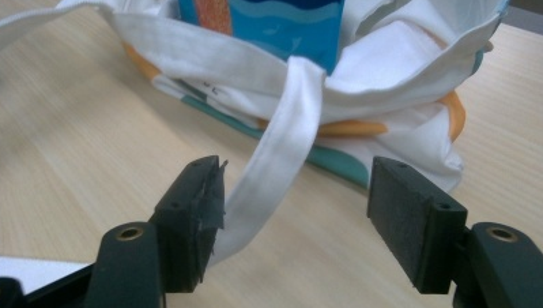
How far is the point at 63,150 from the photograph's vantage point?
0.21m

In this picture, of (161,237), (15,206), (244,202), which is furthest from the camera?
(15,206)

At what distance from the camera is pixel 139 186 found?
19.5cm

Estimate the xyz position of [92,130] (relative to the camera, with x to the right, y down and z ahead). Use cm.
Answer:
(-13.9, -1.8, 22.7)

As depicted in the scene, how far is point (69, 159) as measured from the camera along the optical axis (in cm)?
20.7

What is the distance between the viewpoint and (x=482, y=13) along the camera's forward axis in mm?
195

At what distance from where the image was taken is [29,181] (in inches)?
7.67

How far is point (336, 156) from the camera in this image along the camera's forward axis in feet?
0.67

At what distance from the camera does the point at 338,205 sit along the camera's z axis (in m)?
0.19

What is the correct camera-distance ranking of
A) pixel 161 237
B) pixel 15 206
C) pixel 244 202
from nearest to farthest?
pixel 161 237
pixel 244 202
pixel 15 206

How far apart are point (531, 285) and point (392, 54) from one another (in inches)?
7.61

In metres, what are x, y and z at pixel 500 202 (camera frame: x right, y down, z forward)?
(0.154, 0.033, 0.199)

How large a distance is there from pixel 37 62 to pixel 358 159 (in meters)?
0.31

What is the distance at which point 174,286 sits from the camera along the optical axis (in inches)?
2.81

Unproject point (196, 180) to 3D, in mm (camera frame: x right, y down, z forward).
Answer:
(-21, 7, 82)

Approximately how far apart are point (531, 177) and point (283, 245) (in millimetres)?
188

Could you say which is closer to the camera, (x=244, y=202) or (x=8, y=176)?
(x=244, y=202)

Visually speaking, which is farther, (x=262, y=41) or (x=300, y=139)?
(x=262, y=41)

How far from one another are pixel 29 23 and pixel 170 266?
0.25 m

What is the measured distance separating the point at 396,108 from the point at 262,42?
0.338 feet

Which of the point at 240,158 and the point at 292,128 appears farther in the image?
the point at 240,158

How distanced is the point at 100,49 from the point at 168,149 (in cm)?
16.9

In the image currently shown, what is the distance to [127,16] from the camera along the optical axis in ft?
0.72
